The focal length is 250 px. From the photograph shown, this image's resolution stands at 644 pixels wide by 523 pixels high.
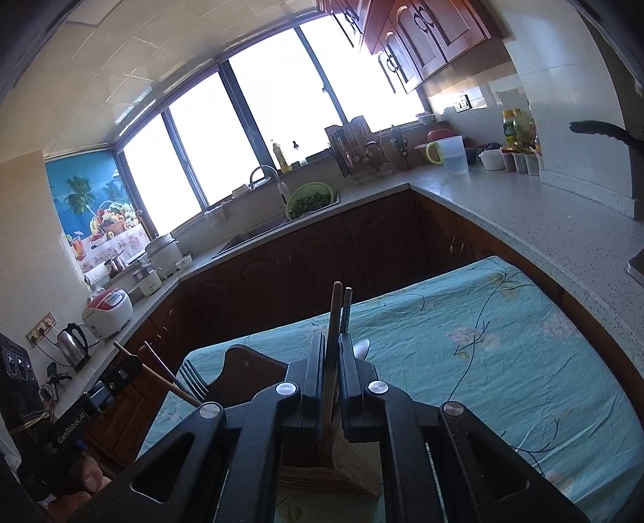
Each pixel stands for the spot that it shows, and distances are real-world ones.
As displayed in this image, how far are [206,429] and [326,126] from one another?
188.4cm

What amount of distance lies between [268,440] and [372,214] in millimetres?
1159

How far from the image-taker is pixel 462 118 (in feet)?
3.645

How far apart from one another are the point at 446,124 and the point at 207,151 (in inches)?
72.56

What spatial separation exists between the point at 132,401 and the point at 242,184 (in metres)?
1.578

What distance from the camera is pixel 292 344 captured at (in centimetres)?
45.5

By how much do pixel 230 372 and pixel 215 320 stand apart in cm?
143.4

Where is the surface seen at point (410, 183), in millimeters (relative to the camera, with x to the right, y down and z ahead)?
(376, -415, 1018)

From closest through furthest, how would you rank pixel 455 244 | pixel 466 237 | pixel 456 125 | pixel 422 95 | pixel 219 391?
pixel 219 391 < pixel 466 237 < pixel 455 244 < pixel 456 125 < pixel 422 95

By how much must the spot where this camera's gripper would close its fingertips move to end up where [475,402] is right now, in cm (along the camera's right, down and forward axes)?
(16.7, 10.7, 8.8)

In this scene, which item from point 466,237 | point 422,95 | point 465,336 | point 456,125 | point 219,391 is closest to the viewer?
point 219,391

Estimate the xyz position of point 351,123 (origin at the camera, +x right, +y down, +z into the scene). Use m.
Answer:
(0.148, -0.940, 1.315)

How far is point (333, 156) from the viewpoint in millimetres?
1351

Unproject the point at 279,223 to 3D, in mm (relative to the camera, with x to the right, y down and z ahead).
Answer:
(-292, -322, 1484)

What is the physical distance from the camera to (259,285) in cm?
133.2

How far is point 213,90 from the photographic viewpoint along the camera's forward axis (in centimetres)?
142.1

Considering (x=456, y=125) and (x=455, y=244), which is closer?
(x=455, y=244)

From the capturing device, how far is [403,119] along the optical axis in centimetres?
148.4

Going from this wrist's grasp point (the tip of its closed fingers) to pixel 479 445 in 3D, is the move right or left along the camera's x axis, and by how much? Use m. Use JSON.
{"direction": "right", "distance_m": 0.040}

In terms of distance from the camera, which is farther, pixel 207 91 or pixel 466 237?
pixel 207 91

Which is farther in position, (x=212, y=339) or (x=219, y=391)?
(x=212, y=339)

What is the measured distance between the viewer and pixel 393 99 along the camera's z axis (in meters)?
1.391

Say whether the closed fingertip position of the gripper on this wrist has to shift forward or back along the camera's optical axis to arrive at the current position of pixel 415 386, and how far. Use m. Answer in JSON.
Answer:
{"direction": "forward", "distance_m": 0.145}

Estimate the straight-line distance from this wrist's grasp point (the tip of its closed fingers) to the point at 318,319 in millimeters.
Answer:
370

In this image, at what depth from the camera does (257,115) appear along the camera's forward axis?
1.537 m

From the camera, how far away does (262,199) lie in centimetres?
164.9

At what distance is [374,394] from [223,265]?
1352mm
